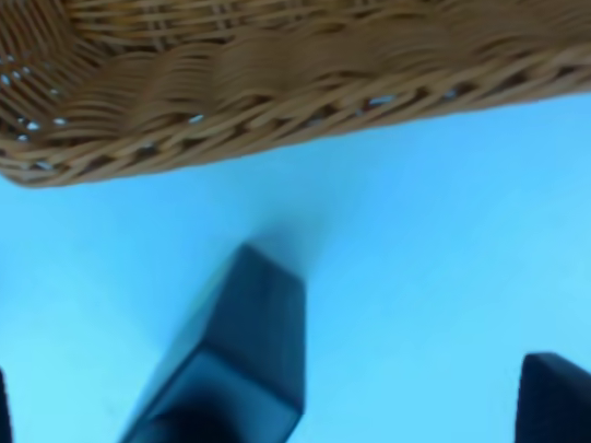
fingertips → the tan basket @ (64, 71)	147 mm
